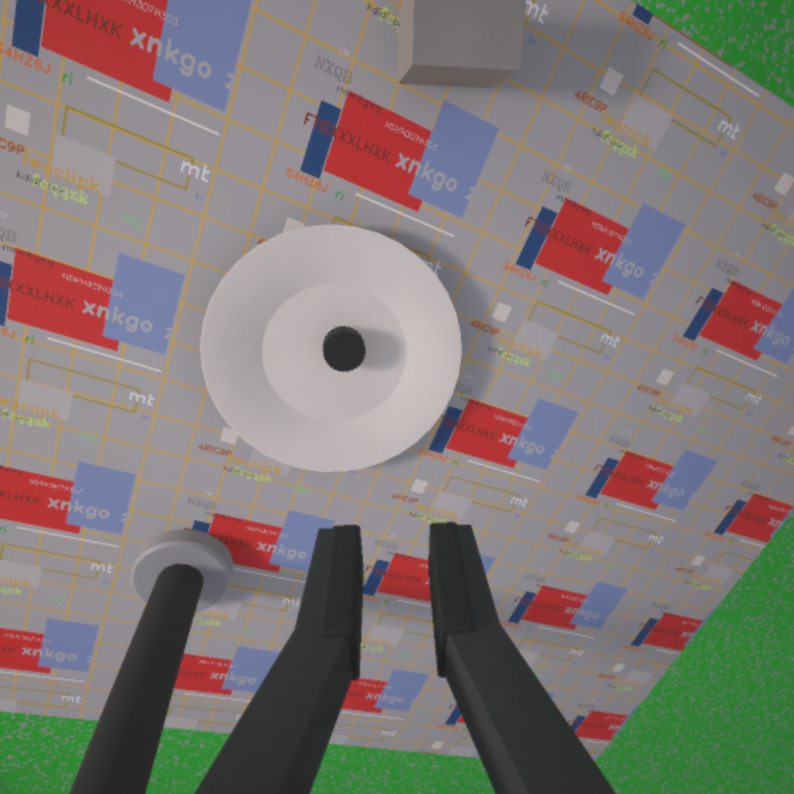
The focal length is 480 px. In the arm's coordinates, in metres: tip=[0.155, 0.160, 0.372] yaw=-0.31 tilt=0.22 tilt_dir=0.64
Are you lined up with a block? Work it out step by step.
Block: at (460, 41)
Going straight down, the gripper lands at: (343, 304)
Gap right in the picture ≈ 0.079 m
Gap up in the picture ≈ 0.166 m
Picture right, in the arm's axes = (cos(yaw), sin(yaw)) = (cos(-0.31), sin(-0.31)) = (0.952, -0.305)
Picture up, in the arm's axes = (-sin(yaw), cos(yaw)) = (0.305, 0.952)
Move = gap right * picture right + gap up * picture up = 0.079 * (0.952, -0.305) + 0.166 * (0.305, 0.952) = (0.126, 0.134) m
Target = tip + move = (0.155, 0.160) + (0.126, 0.134) = (0.281, 0.294) m
Length of the move = sqrt(0.126^2 + 0.134^2) = 0.184 m
Lined up (within 0.02 m)? 0.184 >= 0.02, so no
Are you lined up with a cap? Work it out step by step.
Cap: at (343, 349)
Going straight down, the gripper lands at: (343, 304)
Gap right in the picture ≈ -0.002 m
Gap up in the picture ≈ -0.033 m
Picture right, in the arm's axes = (cos(yaw), sin(yaw)) = (cos(-0.31), sin(-0.31)) = (0.952, -0.305)
Picture up, in the arm's axes = (-sin(yaw), cos(yaw)) = (0.305, 0.952)
Move = gap right * picture right + gap up * picture up = -0.002 * (0.952, -0.305) + (-0.033) * (0.305, 0.952) = (-0.012, -0.031) m
Target = tip + move = (0.155, 0.160) + (-0.012, -0.031) = (0.143, 0.129) m
Length of the move = sqrt((-0.012)^2 + (-0.031)^2) = 0.033 m
Lined up (within 0.02 m)? 0.033 >= 0.02, so no
